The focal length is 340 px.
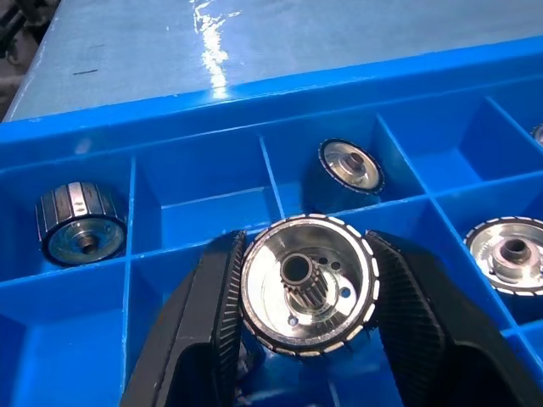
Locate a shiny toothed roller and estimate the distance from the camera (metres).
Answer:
(307, 284), 0.081 metres

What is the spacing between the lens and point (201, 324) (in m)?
0.062

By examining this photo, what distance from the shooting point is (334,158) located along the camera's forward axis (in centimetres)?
15.2

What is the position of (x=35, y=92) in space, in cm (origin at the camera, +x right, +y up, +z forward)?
(-18.3, 8.8, 26.1)

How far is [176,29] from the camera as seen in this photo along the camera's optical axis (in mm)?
311

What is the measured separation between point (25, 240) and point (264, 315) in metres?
0.120

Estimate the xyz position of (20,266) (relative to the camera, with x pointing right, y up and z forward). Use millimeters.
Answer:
(-103, -26, 138)

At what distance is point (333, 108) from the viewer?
0.501 feet

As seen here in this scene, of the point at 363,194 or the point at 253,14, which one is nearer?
the point at 363,194

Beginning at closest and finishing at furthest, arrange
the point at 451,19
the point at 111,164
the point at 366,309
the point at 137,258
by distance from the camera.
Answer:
the point at 366,309
the point at 137,258
the point at 111,164
the point at 451,19

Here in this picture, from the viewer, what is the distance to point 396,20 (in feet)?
1.010

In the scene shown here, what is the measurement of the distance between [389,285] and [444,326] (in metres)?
0.021

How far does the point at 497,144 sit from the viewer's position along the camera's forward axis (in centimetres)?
16.2

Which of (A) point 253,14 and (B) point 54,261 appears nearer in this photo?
(B) point 54,261

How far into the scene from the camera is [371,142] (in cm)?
16.8

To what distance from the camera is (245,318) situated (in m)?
0.082

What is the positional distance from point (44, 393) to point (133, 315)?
54 mm

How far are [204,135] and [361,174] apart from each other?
0.233 ft
